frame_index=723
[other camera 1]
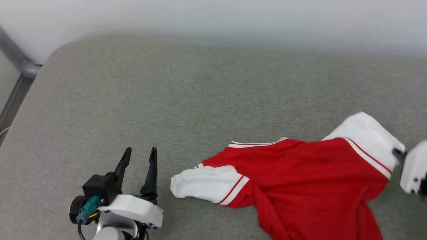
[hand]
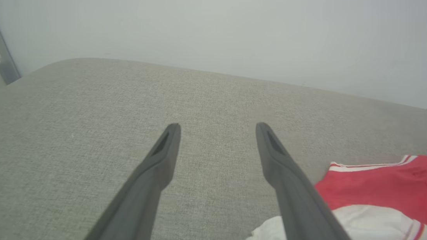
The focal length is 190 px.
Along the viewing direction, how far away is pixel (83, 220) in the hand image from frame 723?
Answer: 16.4 cm
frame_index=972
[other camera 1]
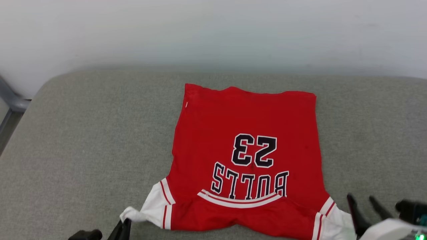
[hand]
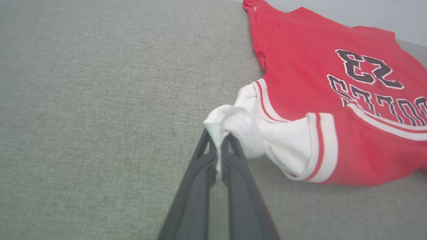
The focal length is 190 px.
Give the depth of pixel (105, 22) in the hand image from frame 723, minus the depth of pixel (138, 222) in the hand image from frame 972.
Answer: 40.9 cm
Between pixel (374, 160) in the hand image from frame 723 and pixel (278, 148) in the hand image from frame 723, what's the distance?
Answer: 25.8 cm
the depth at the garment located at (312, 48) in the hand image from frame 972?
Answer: 27.6 cm
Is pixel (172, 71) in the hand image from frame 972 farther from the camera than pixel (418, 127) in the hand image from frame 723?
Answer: No
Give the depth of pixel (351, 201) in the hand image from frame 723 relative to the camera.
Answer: 19.2 cm
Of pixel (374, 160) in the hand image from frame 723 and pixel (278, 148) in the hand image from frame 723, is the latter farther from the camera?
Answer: No
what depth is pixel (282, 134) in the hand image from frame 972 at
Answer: 12.2 cm
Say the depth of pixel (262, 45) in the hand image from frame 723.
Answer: 54.2 cm
